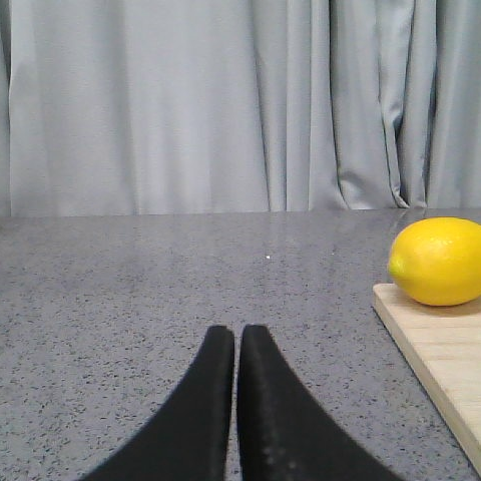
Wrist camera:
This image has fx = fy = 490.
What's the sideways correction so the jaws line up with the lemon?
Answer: right: 14.6 cm
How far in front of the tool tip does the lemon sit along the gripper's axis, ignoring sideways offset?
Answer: 21.2 cm
